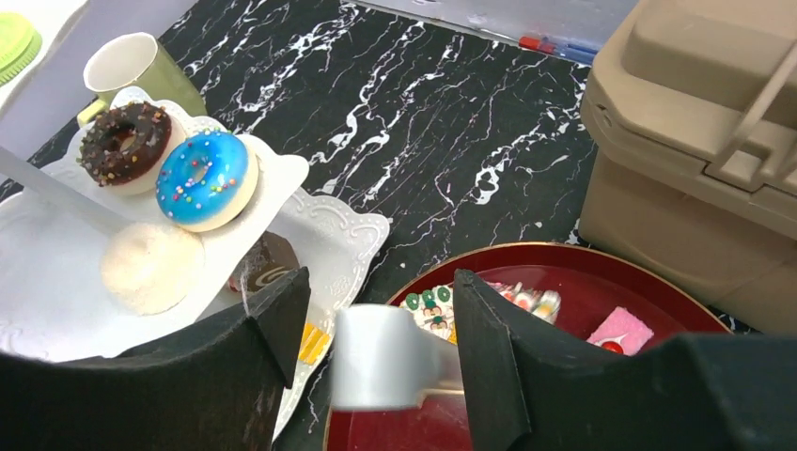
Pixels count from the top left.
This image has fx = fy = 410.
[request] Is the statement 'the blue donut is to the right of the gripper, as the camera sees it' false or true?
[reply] false
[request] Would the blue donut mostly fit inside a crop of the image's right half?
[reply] no
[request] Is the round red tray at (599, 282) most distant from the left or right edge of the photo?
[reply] left
